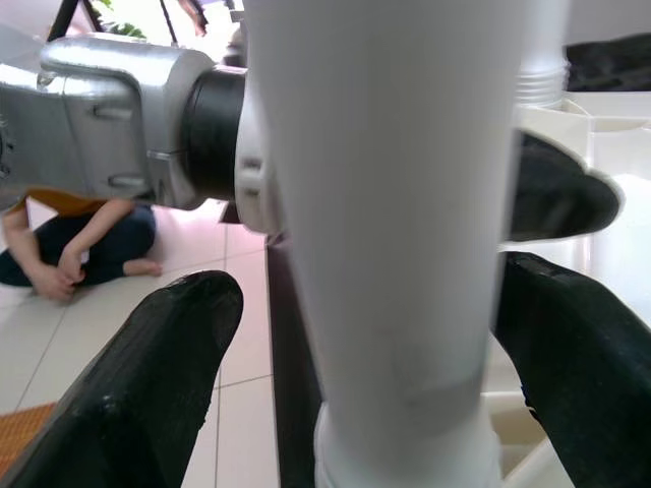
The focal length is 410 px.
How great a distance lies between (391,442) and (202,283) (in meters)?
0.05

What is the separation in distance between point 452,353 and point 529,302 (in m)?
0.02

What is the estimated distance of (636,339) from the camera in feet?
0.20

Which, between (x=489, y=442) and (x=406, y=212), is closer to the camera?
(x=406, y=212)

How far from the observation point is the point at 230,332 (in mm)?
99

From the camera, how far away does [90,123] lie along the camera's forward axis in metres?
0.13

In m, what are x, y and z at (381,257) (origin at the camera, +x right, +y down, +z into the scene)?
(0.009, 0.003, 0.066)

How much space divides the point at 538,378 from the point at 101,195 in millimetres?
143

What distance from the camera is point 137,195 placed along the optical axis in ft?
0.46

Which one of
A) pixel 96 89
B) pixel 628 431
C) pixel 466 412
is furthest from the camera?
pixel 96 89

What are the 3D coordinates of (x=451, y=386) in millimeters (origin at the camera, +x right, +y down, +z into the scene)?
(24, 29, 80)

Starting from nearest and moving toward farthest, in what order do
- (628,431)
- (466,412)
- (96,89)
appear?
(628,431)
(466,412)
(96,89)

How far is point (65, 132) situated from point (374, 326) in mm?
122

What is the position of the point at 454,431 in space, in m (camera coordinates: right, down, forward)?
(0.028, 0.042, 0.088)

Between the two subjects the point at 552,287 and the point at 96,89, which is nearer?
the point at 552,287

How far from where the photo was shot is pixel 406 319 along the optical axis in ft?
0.24

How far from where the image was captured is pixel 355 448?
0.09 metres

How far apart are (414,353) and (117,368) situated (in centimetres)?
4.9

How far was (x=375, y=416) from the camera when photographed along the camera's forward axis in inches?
3.28

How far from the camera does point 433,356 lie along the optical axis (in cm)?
7.6

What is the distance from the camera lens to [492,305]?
0.255ft

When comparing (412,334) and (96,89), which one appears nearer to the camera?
(412,334)
